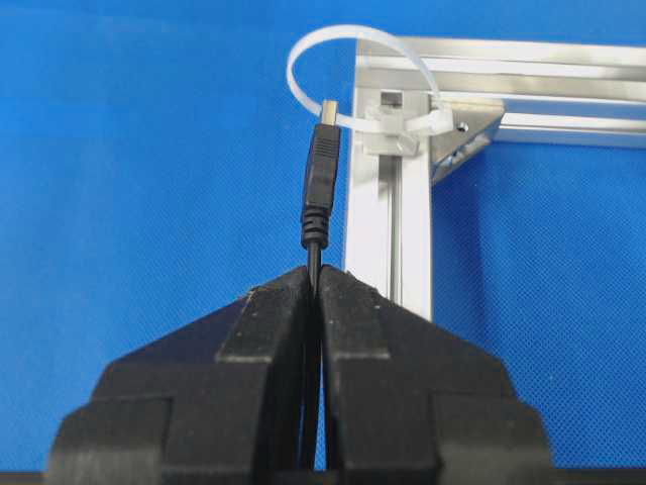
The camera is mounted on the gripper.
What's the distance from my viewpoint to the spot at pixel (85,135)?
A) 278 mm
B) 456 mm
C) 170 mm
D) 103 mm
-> A
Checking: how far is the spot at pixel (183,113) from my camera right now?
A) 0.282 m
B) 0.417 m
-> A
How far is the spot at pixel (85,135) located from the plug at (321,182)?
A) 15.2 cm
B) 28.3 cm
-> A
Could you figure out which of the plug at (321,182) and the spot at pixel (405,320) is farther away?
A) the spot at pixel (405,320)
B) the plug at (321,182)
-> B
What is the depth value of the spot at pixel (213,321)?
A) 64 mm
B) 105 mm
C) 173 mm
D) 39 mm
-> B
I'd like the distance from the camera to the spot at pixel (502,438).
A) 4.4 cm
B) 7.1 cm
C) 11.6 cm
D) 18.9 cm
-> B
